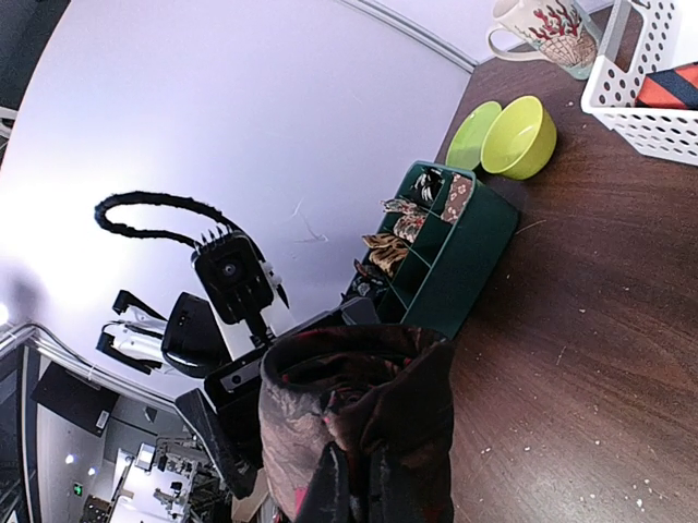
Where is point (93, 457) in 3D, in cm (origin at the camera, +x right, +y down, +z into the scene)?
(-339.8, 257.3, 349.3)

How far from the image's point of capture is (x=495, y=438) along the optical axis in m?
0.314

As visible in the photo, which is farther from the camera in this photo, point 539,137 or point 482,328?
point 482,328

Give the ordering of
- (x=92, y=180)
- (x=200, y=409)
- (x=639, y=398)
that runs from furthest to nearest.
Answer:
(x=92, y=180)
(x=639, y=398)
(x=200, y=409)

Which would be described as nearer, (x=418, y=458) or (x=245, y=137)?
(x=418, y=458)

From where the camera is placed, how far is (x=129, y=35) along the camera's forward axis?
602mm

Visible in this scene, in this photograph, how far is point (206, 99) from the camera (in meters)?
0.678

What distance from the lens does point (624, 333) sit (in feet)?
0.765

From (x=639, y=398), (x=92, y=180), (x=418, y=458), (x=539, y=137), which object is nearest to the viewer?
(x=418, y=458)

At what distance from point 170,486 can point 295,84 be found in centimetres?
433.3

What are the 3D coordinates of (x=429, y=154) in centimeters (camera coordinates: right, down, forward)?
(16.7, -23.6, 79.9)

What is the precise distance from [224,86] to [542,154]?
0.623m

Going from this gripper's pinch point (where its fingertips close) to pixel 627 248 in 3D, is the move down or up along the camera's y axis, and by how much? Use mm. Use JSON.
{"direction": "up", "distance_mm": 63}

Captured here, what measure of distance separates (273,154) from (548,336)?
0.620 meters

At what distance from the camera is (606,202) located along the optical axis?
0.294 meters

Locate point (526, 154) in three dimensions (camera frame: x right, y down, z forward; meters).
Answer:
(0.188, -0.115, 0.365)

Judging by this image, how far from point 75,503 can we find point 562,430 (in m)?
5.088

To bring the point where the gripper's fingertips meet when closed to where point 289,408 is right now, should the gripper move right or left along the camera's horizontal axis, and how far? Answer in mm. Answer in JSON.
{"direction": "left", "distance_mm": 21}

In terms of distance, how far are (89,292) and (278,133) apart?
0.555 metres

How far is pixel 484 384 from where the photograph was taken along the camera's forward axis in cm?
36.4

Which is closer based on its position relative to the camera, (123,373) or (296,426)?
(296,426)

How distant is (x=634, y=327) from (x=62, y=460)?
552.7 centimetres

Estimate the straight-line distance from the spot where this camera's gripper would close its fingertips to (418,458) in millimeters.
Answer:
17

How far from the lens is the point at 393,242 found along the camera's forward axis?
550mm

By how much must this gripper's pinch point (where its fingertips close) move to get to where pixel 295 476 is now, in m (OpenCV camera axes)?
(-0.020, 0.014, 0.009)

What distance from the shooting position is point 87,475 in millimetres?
3243

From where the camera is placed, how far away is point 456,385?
0.405 meters
